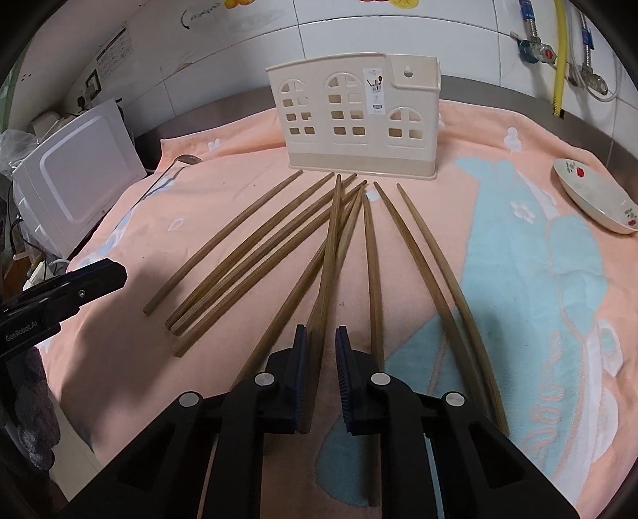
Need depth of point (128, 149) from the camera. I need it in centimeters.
approximately 39 cm
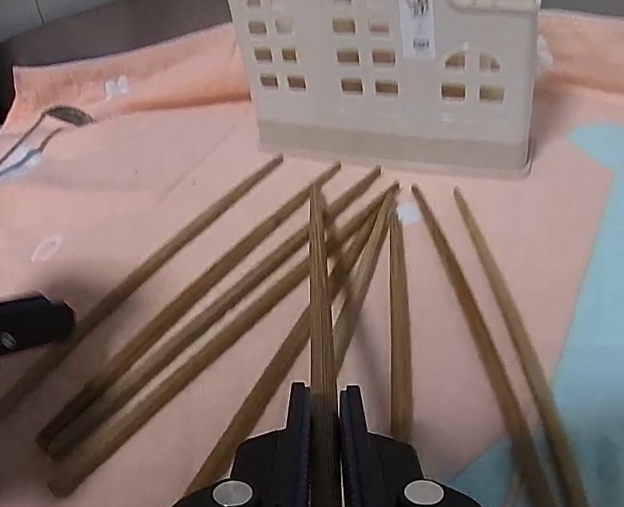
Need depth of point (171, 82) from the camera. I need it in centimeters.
approximately 44 cm
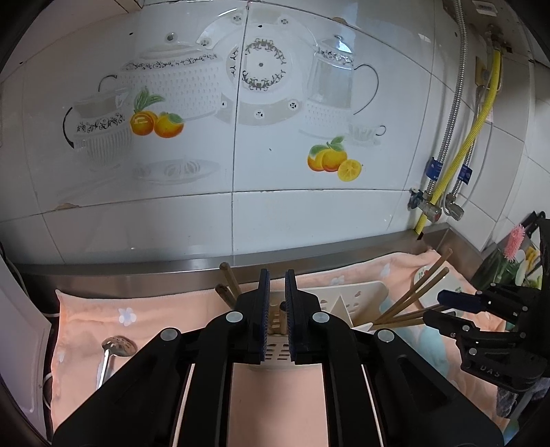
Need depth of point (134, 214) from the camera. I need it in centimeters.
approximately 24 cm
